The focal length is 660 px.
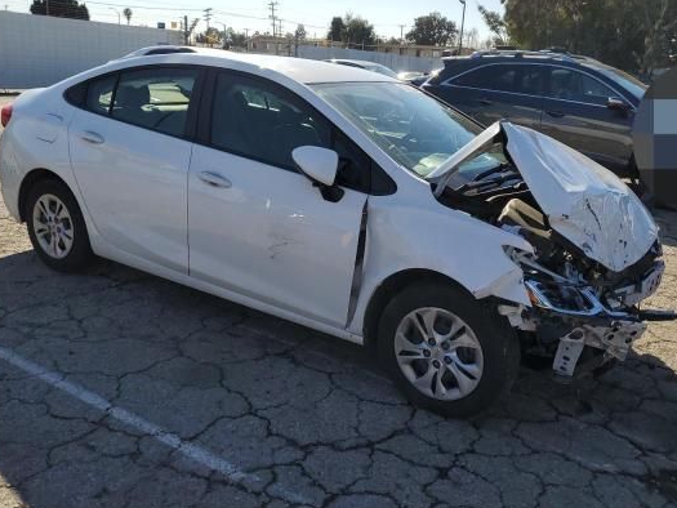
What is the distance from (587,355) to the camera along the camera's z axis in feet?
10.9

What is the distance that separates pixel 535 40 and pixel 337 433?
40.4 m

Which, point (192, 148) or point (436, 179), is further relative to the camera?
point (192, 148)

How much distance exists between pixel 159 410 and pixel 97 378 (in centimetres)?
50

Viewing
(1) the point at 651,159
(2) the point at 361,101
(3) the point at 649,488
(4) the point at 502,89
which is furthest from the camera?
(4) the point at 502,89

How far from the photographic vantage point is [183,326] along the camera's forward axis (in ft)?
14.0

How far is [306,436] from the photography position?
125 inches

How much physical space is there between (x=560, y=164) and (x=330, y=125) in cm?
122

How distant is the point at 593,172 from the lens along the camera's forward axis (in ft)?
12.3

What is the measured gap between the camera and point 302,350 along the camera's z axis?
4.04 metres

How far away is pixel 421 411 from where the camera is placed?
3.42 metres

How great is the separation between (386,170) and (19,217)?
3109 mm

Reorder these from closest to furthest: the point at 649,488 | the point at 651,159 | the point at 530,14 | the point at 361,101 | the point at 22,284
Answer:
the point at 649,488
the point at 361,101
the point at 22,284
the point at 651,159
the point at 530,14

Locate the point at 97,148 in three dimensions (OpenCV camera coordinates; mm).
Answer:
(-1602, -699, 4376)

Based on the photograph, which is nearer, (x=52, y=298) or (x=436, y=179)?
(x=436, y=179)

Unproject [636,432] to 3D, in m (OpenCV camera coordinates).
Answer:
(1.51, 0.90, 3.39)

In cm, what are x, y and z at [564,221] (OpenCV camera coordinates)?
(105, -15, 308)

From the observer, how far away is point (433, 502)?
2764mm

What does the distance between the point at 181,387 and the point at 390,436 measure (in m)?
1.14

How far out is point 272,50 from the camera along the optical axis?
4016cm

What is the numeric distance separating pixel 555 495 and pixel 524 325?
73cm

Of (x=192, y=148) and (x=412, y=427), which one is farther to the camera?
(x=192, y=148)

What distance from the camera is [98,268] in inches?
200
